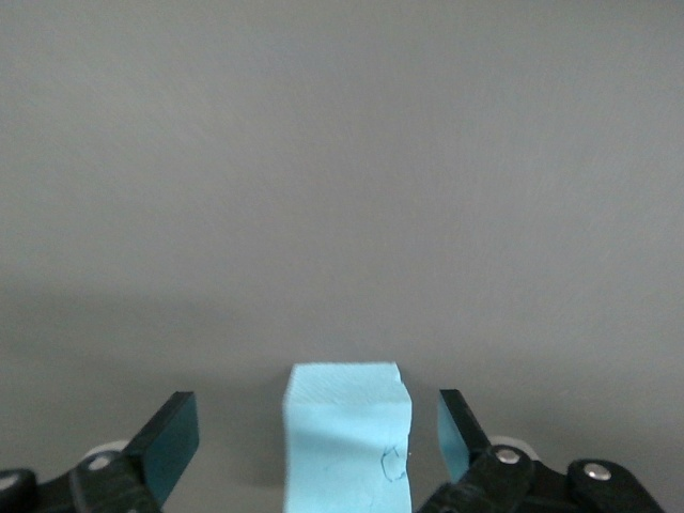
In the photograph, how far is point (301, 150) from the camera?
23.6cm

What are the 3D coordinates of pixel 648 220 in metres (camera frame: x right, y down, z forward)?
(0.176, -0.024, 0.239)

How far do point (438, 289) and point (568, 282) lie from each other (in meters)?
0.076

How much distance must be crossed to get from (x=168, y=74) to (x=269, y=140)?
0.225ft

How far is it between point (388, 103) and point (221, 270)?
135 mm

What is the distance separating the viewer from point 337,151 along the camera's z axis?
0.236m

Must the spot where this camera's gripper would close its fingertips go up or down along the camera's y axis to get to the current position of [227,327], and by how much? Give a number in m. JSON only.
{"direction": "up", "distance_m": 0.024}

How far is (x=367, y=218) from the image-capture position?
237 millimetres

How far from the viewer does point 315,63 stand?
0.233 meters

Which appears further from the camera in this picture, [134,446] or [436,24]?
[436,24]

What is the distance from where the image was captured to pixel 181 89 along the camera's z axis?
9.20 inches

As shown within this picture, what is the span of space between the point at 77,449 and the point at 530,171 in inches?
12.25

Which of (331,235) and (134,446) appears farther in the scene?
(331,235)

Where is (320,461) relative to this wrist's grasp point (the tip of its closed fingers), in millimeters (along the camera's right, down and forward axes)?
(-2, 35, 36)

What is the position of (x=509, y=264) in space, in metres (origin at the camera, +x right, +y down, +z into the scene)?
(0.095, 0.002, 0.239)

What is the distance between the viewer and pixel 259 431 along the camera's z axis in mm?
243

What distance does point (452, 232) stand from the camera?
0.238 m

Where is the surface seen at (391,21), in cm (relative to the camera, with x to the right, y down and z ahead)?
(2.6, -13.5, 23.2)

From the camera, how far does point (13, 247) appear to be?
23.7cm

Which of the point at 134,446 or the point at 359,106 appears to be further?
the point at 359,106

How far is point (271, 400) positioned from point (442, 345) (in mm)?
105

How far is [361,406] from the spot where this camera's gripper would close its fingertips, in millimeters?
41

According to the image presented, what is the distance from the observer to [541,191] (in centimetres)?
23.7

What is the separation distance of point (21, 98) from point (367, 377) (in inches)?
9.86

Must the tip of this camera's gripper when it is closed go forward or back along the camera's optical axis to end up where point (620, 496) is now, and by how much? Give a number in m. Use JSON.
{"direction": "back", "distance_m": 0.075}
